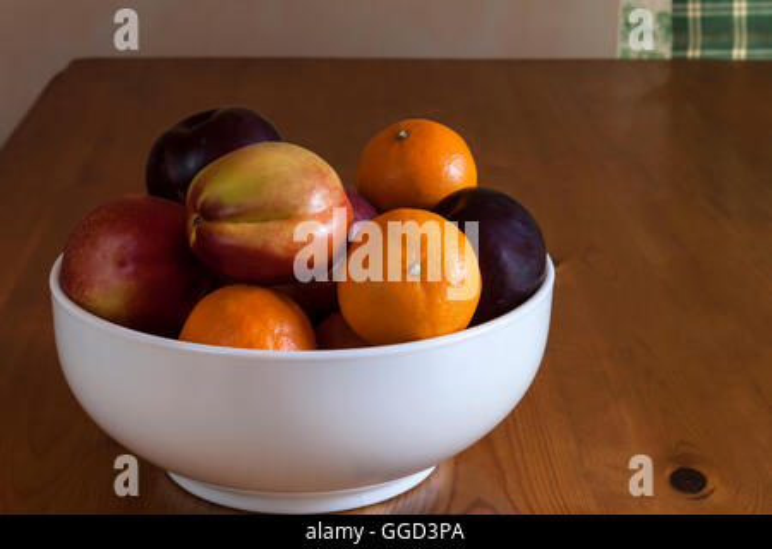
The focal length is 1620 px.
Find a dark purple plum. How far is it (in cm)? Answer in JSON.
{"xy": [500, 247], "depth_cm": 83.2}
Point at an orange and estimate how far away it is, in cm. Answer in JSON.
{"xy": [414, 283], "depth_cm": 78.1}
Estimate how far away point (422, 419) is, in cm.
78.2
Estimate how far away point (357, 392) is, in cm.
76.1
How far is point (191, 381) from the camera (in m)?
0.76
